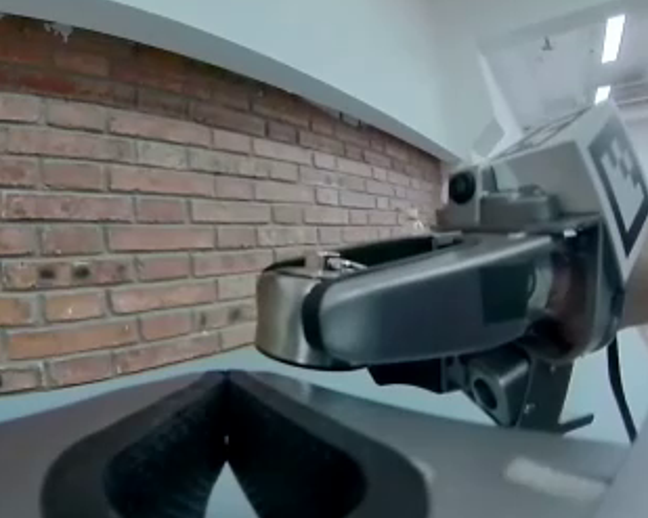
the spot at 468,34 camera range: 1.6 m.
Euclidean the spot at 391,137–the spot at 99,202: 1.2 m.
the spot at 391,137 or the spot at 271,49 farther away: The spot at 391,137.
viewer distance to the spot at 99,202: 0.5 m.
